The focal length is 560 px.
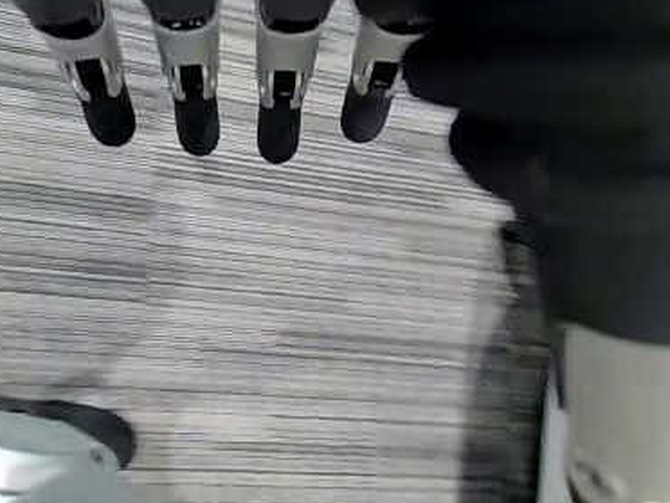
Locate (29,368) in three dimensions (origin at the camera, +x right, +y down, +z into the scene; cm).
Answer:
(-29.4, 11.3, 51.1)

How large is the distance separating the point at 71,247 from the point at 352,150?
317 mm

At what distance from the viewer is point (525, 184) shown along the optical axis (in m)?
0.07

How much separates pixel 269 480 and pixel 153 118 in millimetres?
396

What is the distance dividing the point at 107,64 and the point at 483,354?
597mm

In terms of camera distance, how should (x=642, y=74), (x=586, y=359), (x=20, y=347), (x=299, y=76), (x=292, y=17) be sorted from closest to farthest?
(x=642, y=74), (x=586, y=359), (x=292, y=17), (x=299, y=76), (x=20, y=347)

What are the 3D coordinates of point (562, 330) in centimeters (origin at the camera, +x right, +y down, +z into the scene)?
(2.7, 1.0, 7.2)

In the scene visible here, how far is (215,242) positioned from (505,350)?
0.36 metres

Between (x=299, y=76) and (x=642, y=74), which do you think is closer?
(x=642, y=74)

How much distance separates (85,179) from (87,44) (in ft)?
1.53

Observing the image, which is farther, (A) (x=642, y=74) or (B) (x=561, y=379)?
(B) (x=561, y=379)

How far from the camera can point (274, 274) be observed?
597 mm

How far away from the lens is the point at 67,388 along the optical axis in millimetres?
520

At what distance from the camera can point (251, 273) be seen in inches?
23.21

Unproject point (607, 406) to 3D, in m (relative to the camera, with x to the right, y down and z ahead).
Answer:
(0.034, 0.019, 0.074)

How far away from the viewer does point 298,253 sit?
60.8 centimetres

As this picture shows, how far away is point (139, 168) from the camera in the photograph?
0.56 metres

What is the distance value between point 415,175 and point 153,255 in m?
0.31

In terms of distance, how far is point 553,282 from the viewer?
2.73 inches

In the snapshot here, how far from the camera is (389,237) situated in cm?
64.3

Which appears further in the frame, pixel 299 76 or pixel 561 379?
pixel 299 76

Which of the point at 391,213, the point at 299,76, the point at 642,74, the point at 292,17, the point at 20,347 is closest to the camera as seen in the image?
the point at 642,74

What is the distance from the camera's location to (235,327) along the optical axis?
1.898ft
